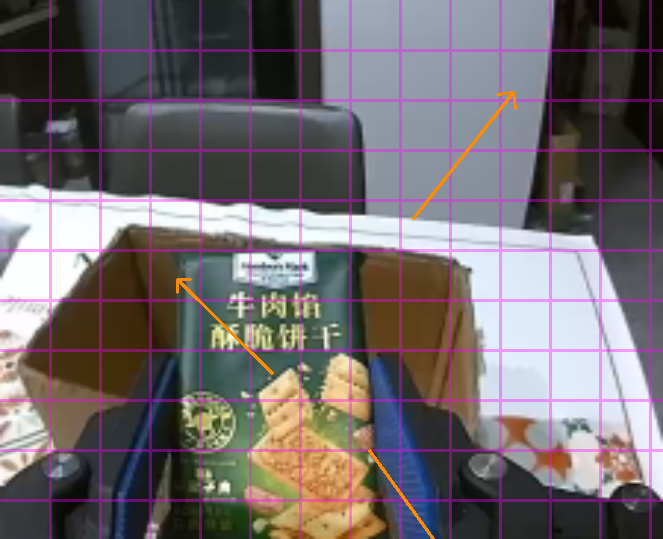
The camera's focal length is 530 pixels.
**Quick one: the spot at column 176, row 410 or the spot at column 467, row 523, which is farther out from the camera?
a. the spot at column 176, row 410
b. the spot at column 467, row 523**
a. the spot at column 176, row 410

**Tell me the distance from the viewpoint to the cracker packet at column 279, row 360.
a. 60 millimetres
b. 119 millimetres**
b. 119 millimetres

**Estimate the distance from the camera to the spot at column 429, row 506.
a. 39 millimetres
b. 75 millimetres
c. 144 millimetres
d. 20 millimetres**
b. 75 millimetres

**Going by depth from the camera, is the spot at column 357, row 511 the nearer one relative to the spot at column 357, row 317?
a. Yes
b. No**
a. Yes

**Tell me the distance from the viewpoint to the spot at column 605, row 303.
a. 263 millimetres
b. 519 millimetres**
b. 519 millimetres

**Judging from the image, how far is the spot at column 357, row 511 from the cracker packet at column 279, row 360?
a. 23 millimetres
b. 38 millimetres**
b. 38 millimetres

